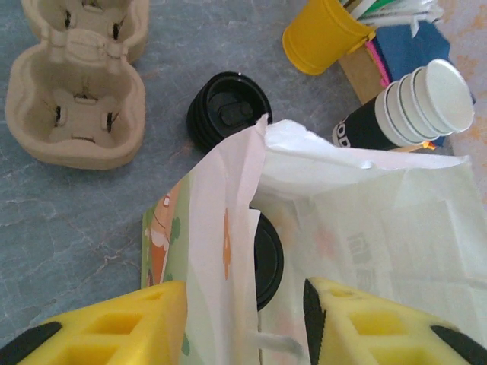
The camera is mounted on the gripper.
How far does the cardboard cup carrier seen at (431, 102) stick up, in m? around 0.163 m
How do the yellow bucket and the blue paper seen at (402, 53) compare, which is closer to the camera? the yellow bucket
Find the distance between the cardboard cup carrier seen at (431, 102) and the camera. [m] around 0.322 m
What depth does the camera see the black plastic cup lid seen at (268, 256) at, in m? around 0.243 m
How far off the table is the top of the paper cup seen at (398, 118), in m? around 0.126 m
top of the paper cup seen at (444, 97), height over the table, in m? around 0.163 m
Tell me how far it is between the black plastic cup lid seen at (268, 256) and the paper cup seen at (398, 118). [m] around 0.246 m
